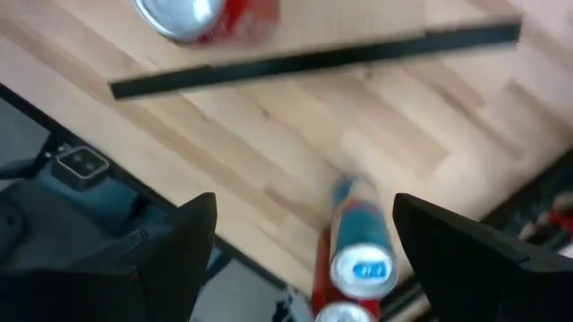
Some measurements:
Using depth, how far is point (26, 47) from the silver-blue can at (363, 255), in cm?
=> Just about 45.8 centimetres.
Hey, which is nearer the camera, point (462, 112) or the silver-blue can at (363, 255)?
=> The closer one is the silver-blue can at (363, 255).
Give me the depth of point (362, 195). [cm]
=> 29.3 centimetres, roughly.
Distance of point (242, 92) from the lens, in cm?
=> 33.2 centimetres.
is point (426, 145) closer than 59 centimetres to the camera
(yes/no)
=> yes
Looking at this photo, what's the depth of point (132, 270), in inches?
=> Somewhere near 2.2 inches.
